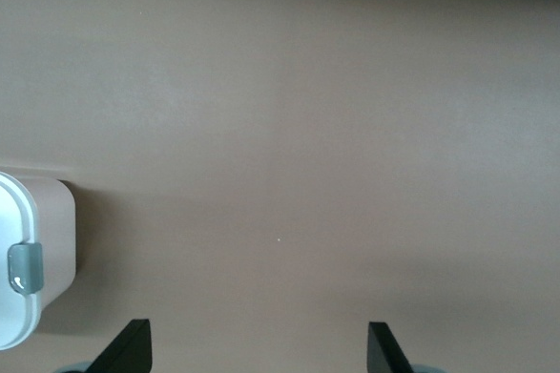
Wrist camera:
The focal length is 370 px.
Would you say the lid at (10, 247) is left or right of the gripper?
left
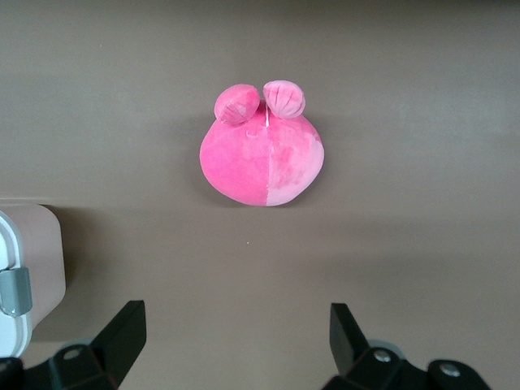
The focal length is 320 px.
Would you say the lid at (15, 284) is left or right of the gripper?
left
